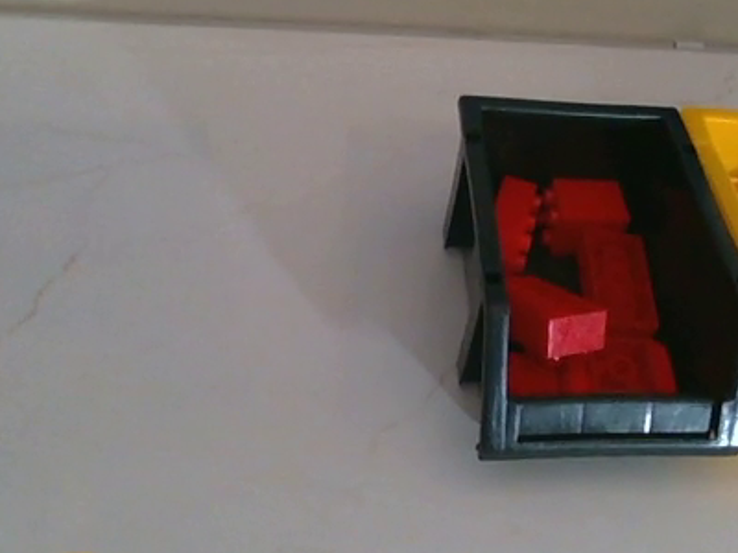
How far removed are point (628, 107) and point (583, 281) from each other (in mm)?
94

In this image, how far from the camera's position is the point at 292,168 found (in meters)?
0.451

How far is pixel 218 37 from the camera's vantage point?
534 mm

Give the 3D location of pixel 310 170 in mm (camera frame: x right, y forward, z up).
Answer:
(-35, 450, 64)

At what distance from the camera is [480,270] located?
304 millimetres

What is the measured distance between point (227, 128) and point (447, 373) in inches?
8.70

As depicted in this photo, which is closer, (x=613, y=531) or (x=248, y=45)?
(x=613, y=531)

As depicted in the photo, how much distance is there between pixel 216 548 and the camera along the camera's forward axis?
11.73 inches

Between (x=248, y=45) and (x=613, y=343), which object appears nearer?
(x=613, y=343)

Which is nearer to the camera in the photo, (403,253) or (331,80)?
(403,253)

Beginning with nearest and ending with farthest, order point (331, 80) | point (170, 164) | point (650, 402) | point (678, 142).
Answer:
point (650, 402) < point (678, 142) < point (170, 164) < point (331, 80)

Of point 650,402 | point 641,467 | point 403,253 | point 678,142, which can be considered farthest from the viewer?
point 403,253

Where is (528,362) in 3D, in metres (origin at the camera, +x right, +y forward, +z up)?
(0.076, 0.337, -0.041)

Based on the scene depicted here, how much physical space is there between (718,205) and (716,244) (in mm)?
30

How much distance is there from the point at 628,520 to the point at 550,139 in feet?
0.654

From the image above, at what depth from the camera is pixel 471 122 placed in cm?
36.4

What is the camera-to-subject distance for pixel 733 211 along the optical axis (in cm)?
33.4

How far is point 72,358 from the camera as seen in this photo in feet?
1.163

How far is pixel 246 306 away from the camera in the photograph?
38.0 centimetres

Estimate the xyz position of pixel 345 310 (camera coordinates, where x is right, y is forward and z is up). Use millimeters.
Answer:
(-12, 383, -18)

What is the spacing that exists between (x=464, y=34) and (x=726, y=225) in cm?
32.1

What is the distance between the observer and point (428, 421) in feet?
1.121

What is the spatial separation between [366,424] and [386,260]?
0.342 ft
